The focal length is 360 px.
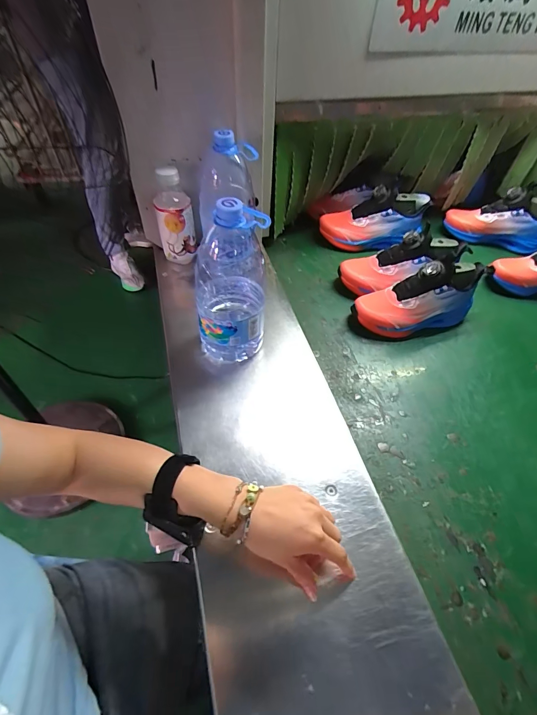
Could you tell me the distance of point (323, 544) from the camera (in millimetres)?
353

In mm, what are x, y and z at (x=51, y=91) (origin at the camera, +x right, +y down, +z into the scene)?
(-823, -1014, 1355)

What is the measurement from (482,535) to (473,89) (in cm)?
80.8

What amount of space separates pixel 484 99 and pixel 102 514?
1.460 metres

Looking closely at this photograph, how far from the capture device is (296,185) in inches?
29.88

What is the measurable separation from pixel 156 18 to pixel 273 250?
1.421ft

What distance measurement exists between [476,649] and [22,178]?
8.255 feet

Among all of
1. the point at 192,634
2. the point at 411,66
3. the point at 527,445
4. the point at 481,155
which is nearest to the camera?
the point at 192,634

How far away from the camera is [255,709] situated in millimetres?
328

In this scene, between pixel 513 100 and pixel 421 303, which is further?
pixel 513 100

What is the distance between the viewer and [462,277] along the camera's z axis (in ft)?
2.096

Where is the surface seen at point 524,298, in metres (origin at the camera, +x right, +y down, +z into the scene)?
(0.549, -0.126, 0.764)

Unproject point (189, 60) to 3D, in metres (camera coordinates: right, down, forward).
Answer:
(-0.122, -0.461, 0.552)

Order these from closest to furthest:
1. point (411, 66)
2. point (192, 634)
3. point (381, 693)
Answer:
point (381, 693) → point (192, 634) → point (411, 66)

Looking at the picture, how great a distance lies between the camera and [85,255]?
1.770 metres

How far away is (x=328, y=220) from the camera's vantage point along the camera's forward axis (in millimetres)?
823

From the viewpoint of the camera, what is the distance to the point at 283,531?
35.2cm

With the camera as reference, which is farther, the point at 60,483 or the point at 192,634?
the point at 192,634

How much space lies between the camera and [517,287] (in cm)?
75.4

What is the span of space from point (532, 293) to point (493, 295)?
7.4cm

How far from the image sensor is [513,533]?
45.7 cm

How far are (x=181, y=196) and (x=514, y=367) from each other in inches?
26.88
